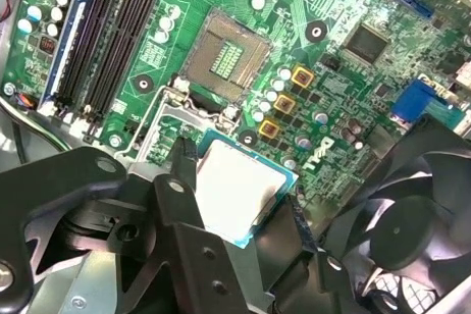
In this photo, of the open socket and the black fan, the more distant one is the open socket.
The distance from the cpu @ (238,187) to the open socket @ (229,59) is 12.2cm.
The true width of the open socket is 4.1cm.
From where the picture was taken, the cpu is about 14.9cm away.
